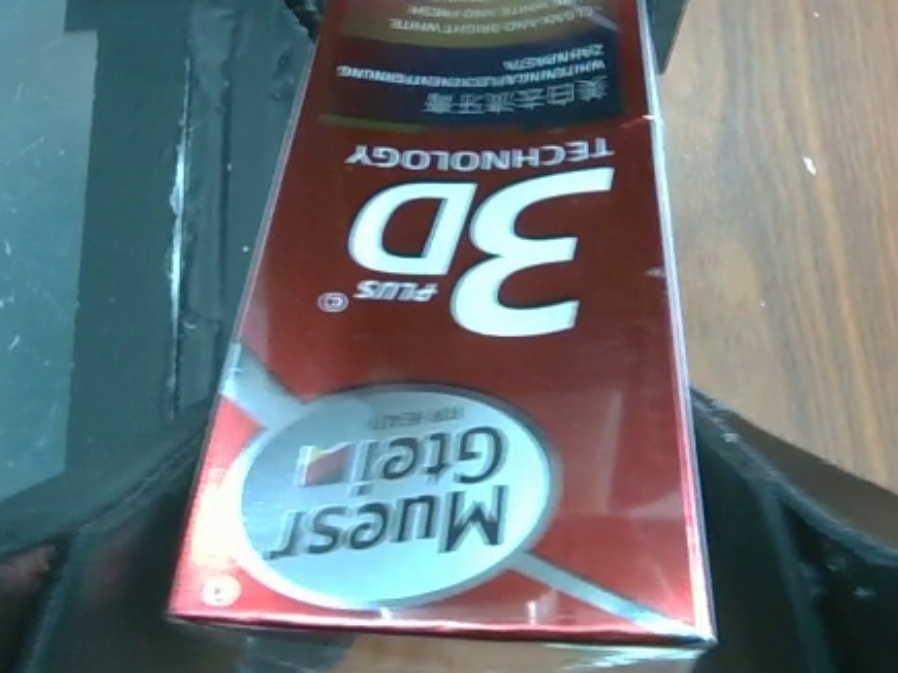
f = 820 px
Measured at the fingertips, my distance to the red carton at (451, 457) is 56 mm.
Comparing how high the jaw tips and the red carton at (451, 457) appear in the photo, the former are higher.
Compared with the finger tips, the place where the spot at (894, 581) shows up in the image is lower.
